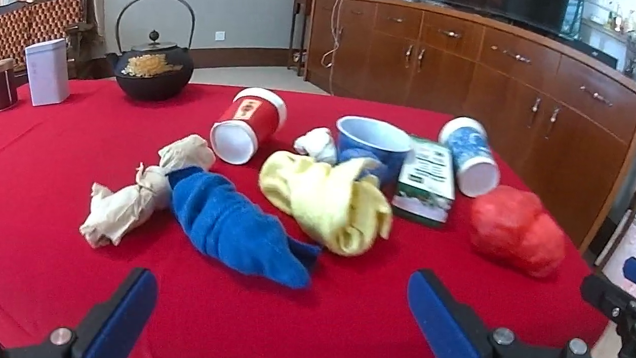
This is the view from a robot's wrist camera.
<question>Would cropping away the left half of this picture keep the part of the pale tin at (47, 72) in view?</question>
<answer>No.</answer>
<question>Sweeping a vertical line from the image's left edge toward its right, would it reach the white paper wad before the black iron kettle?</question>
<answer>No.</answer>
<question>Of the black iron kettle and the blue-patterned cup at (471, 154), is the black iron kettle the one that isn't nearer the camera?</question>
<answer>Yes.</answer>
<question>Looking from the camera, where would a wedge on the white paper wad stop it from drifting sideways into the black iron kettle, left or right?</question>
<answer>Left.</answer>
